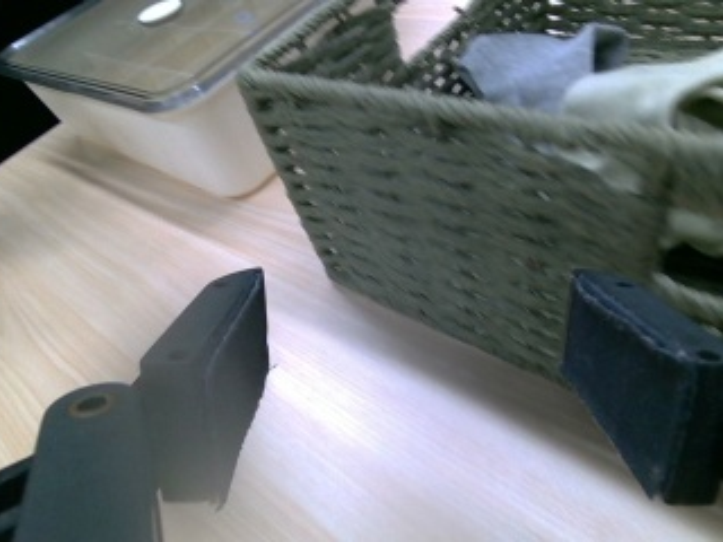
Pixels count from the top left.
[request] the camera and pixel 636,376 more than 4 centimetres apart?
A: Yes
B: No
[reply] A
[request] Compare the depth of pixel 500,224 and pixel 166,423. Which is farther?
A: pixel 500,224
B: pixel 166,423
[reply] A
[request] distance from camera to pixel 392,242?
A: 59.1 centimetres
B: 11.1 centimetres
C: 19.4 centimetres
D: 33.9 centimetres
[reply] C
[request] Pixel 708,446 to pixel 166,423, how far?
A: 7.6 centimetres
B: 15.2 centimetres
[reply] A
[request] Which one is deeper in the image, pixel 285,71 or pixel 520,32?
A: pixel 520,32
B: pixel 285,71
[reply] A
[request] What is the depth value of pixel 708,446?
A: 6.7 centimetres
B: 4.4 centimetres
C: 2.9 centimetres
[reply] A
